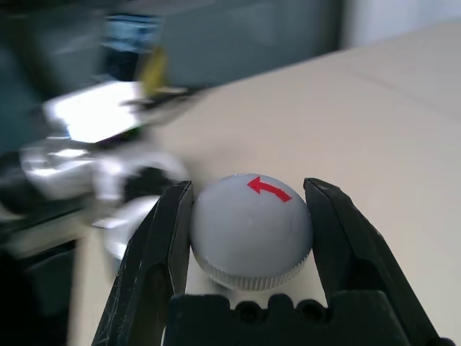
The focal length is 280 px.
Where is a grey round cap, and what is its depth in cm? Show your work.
Position in the image: (252, 227)
Opposite edges: (191, 232), (312, 232)
Size in the image = 312 - 191 = 121 px
Real size ≈ 4.7 cm
Distance from the camera = focal length × real size / size in the image = 280 × 4.7 / 121 = 10.9 cm
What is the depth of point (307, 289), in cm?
27.2
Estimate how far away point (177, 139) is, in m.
0.56
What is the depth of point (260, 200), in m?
0.11
